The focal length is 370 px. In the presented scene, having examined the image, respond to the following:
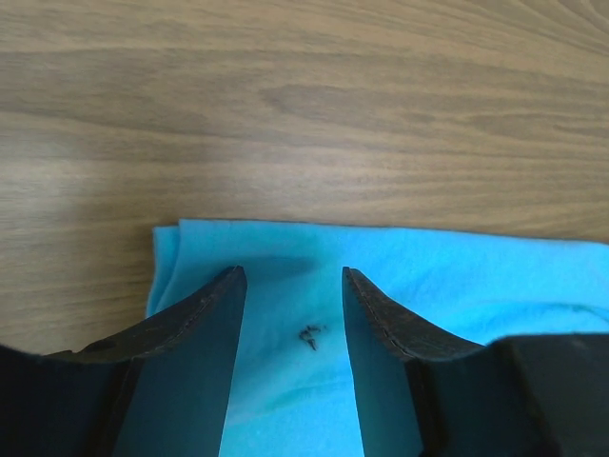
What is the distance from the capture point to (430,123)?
7.27 inches

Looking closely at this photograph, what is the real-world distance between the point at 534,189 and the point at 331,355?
0.163 metres

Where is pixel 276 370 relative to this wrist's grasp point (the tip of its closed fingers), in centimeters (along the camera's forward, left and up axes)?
(1.6, 0.8, -4.5)

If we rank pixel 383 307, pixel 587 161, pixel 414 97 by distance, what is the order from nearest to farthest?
pixel 383 307 → pixel 414 97 → pixel 587 161

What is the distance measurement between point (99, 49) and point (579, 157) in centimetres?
27.6

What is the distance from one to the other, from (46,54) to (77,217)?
52 millimetres

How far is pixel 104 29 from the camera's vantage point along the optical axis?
4.73 inches

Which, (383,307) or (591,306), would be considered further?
(591,306)

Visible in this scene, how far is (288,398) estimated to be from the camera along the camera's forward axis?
17.5 centimetres

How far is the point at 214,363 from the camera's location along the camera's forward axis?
0.106 metres

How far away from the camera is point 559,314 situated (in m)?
0.240

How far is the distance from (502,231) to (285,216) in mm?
142

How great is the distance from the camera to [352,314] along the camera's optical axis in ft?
0.389

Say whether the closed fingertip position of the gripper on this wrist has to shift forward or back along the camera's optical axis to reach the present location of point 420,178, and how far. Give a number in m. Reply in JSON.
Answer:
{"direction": "forward", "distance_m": 0.039}

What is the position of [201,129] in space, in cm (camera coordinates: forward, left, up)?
(13.9, 4.0, 3.9)

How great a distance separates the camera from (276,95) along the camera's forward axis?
14.9 centimetres

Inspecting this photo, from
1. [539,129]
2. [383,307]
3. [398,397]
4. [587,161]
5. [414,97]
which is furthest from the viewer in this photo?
[587,161]

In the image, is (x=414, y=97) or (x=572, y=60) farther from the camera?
(x=572, y=60)

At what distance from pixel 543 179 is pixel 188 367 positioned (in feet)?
0.780

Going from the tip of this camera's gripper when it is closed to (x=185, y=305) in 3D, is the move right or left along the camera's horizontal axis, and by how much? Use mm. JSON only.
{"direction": "left", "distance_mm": 28}

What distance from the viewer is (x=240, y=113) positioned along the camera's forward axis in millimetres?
144

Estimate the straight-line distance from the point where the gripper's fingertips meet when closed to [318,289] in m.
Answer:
0.026

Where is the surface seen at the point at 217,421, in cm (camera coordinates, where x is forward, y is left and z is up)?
(10.8, 2.6, -5.5)

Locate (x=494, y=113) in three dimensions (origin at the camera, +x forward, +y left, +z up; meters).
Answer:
(0.203, -0.103, 0.066)

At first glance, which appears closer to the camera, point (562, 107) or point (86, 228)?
point (86, 228)

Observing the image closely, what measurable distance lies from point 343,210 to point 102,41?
11.1 cm

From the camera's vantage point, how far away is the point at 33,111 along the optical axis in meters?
0.116
